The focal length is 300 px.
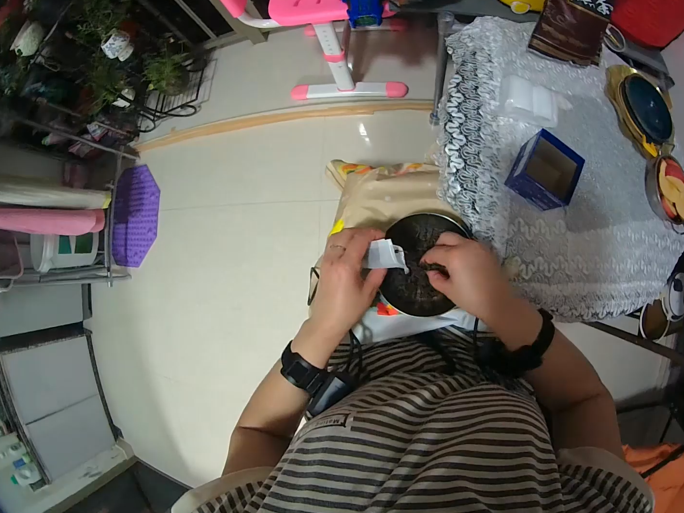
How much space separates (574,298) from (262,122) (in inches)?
42.09

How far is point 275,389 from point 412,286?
0.25 meters

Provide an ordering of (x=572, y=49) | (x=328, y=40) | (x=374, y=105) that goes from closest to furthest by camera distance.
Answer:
(x=572, y=49), (x=328, y=40), (x=374, y=105)

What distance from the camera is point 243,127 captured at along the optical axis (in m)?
1.01

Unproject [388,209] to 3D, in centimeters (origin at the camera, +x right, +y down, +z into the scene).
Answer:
(7.2, -7.4, 45.6)

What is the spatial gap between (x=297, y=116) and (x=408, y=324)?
850 millimetres

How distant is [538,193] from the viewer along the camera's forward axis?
327 mm

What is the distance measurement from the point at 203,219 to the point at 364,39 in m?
0.94

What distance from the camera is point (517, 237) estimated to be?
0.37 metres

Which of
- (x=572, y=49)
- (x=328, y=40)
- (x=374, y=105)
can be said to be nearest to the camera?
(x=572, y=49)

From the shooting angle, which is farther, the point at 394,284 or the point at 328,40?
the point at 328,40

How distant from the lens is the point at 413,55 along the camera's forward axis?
86.6 centimetres

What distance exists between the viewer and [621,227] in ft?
1.08

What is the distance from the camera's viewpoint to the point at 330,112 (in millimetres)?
966

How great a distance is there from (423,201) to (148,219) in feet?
4.29

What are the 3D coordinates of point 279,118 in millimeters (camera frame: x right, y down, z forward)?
(-237, -496, 983)

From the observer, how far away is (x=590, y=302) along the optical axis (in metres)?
0.34

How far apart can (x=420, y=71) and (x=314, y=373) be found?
3.228 feet

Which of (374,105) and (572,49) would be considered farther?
(374,105)

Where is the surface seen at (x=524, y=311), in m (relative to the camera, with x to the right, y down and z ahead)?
(0.198, 0.062, 0.279)

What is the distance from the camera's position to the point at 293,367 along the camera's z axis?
1.139 ft

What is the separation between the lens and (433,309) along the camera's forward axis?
1.425ft

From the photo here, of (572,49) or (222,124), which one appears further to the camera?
(222,124)
